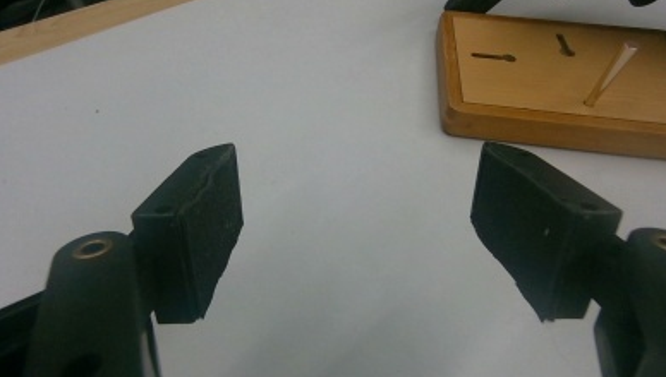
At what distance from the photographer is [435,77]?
272mm

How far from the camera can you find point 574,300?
0.253ft

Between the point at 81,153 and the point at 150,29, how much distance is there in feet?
0.464

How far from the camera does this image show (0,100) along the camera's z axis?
0.247 metres

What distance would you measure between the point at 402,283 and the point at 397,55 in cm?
18.8

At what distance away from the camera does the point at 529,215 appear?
0.083 m

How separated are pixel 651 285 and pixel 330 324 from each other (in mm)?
121

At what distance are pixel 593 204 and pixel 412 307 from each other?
0.107 metres

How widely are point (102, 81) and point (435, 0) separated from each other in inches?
11.46

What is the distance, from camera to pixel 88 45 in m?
0.291

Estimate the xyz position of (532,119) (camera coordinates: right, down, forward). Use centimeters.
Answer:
(11.7, -4.1, 21.6)

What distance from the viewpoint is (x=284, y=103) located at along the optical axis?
0.823 ft

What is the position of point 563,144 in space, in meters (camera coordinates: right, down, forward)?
(0.141, -0.027, 0.225)

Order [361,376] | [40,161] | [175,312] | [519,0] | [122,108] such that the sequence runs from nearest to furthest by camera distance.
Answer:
[175,312] < [361,376] < [40,161] < [122,108] < [519,0]

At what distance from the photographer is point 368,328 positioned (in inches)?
6.31

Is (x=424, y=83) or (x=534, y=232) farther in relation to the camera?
(x=424, y=83)

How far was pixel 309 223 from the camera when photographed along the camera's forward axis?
192 mm

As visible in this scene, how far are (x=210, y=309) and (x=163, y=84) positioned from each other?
6.78 inches

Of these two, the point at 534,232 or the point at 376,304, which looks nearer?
the point at 534,232

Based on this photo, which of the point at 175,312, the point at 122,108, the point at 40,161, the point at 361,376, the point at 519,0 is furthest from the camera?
the point at 519,0

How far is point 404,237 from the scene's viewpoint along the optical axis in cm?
18.9

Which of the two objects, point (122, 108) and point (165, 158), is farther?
point (122, 108)

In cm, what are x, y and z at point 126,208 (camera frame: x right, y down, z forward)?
(-10.9, 1.0, 19.6)
